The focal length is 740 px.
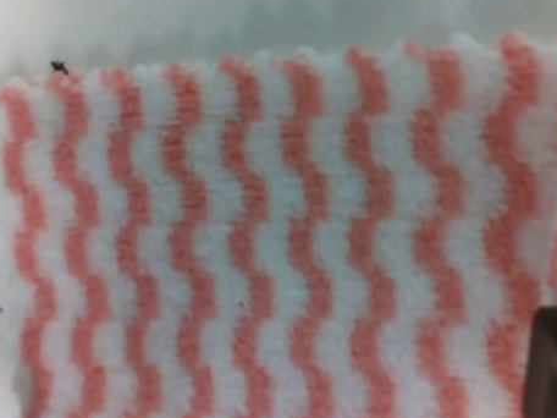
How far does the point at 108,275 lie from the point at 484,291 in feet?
0.260

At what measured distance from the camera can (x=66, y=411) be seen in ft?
0.543

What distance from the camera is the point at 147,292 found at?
161mm

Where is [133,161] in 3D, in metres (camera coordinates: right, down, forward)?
(-0.031, -0.010, 0.158)

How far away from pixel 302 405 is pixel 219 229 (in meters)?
0.039

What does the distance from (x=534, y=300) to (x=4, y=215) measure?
11.4 cm

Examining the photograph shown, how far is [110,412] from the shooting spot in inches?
6.40

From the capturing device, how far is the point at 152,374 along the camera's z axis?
0.527ft

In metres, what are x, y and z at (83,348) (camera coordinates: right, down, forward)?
(-0.043, 0.031, 0.166)

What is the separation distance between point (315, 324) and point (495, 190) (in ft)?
0.145

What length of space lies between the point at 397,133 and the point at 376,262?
0.083ft

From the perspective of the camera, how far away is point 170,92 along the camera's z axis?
6.02 inches

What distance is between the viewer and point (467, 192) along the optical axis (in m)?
0.141

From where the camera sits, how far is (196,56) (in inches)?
6.51

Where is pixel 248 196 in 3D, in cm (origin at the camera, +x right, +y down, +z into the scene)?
(-0.6, -0.3, 15.2)

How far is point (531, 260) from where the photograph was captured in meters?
0.138

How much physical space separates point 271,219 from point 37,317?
0.059 metres

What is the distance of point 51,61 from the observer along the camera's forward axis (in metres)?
0.173
